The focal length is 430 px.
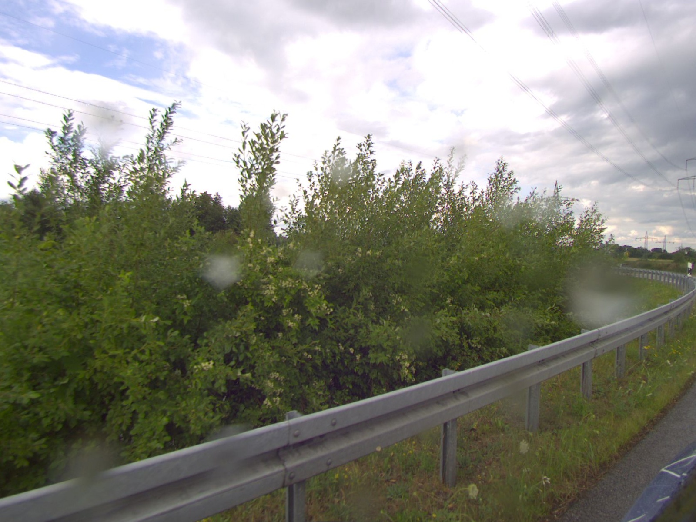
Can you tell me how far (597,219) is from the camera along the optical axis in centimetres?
939

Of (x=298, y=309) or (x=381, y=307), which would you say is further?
(x=381, y=307)

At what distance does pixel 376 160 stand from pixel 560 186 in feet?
20.8

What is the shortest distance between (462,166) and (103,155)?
6.07m

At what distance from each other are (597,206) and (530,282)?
3.40 meters

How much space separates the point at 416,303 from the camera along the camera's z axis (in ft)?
17.7

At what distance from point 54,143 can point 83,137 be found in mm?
486

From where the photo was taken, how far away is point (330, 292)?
5502 millimetres

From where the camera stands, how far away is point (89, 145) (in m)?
6.18

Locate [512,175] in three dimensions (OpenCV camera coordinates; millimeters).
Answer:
(3632, -1814, 9696)

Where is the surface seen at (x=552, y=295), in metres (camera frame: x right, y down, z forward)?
(4.35, 0.70, 9.40)

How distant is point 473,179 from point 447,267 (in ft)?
10.5

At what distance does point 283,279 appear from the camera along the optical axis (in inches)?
172

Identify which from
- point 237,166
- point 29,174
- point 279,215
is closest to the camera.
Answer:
point 29,174

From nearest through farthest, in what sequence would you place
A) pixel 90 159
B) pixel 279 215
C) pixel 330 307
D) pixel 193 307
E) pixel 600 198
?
pixel 193 307 < pixel 279 215 < pixel 330 307 < pixel 90 159 < pixel 600 198

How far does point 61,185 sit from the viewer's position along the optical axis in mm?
2976

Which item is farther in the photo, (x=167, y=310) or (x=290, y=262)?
(x=290, y=262)

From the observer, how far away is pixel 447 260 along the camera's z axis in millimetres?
5398

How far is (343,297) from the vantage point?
5.18 meters

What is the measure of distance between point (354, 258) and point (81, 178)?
4000mm

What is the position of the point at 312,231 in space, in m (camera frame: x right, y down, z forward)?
(-0.42, -0.33, 5.06)

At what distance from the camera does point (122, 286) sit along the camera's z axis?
11.8ft

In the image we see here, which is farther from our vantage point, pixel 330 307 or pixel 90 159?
pixel 90 159
